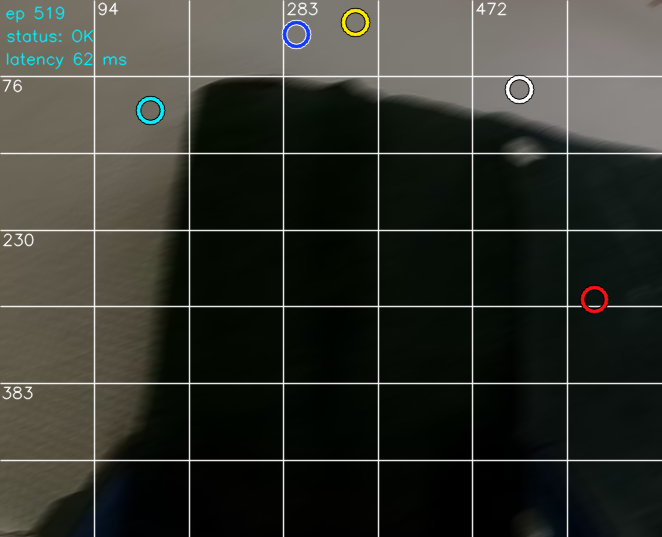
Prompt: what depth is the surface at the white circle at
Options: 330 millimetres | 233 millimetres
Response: 233 millimetres

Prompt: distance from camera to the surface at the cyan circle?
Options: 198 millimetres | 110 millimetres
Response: 198 millimetres

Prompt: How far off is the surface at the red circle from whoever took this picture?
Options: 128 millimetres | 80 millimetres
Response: 128 millimetres

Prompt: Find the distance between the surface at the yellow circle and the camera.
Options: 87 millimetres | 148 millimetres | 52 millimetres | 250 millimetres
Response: 250 millimetres

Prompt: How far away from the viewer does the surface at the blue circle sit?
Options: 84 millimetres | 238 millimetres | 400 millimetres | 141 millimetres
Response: 238 millimetres

